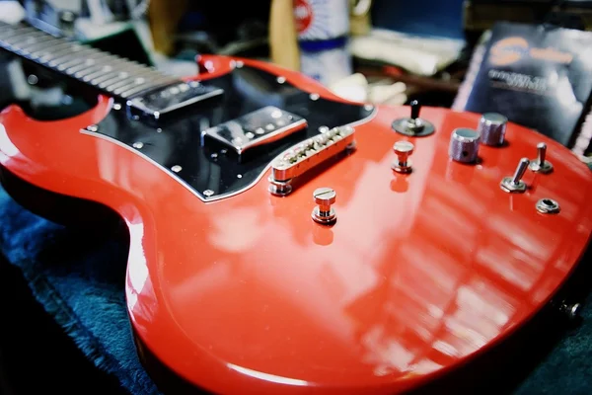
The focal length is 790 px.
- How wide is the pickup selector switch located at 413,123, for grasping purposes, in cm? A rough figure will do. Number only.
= 3
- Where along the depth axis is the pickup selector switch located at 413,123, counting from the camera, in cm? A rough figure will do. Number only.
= 58
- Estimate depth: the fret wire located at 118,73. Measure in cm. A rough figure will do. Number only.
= 66
